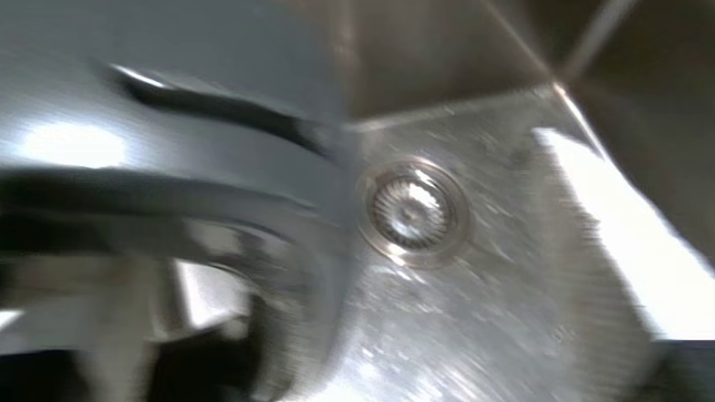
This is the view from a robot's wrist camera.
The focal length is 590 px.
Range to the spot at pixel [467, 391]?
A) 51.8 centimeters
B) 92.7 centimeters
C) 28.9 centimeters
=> A
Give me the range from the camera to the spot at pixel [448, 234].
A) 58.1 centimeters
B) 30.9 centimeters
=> A
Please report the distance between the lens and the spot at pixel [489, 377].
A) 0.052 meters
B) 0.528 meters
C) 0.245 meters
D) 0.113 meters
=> B
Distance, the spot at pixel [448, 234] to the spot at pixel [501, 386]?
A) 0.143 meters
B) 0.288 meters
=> A
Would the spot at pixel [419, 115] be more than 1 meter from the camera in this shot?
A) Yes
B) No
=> B
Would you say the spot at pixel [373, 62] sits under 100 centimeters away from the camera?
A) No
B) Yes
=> B
